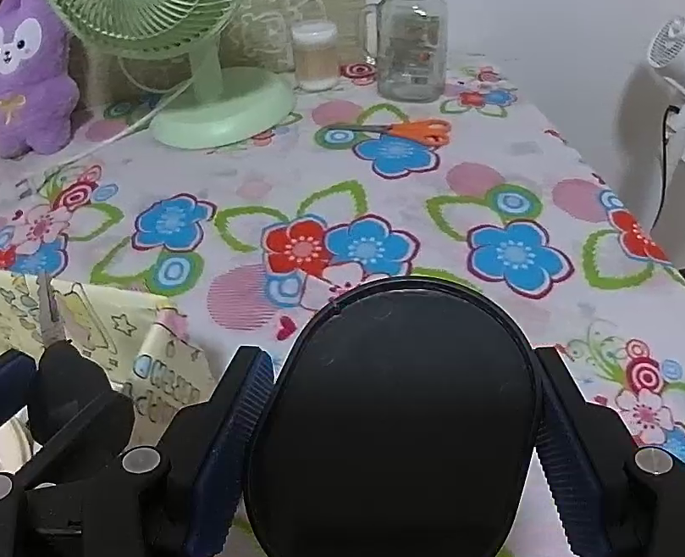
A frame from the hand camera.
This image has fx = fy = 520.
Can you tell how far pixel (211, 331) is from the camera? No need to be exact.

Around 35 centimeters.

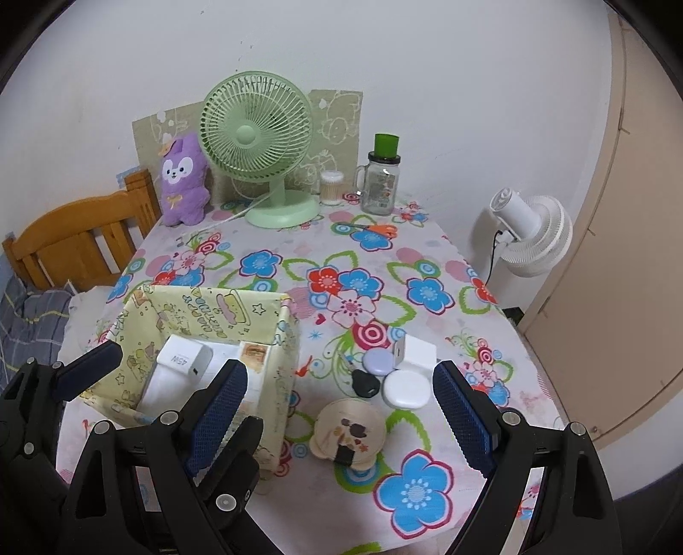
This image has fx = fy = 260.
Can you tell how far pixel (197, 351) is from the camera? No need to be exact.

Around 27 centimeters.

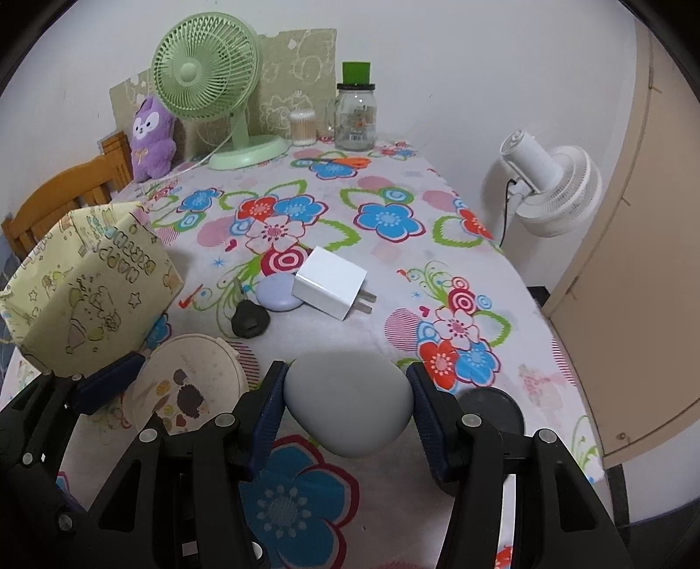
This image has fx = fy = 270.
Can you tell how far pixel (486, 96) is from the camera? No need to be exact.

Around 47 centimeters.

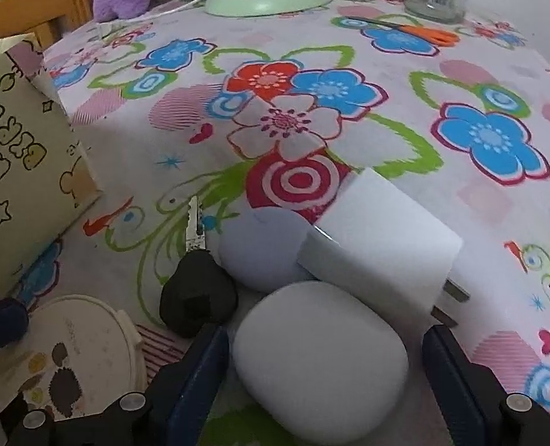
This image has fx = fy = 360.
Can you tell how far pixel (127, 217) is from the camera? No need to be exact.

Around 17 centimeters.

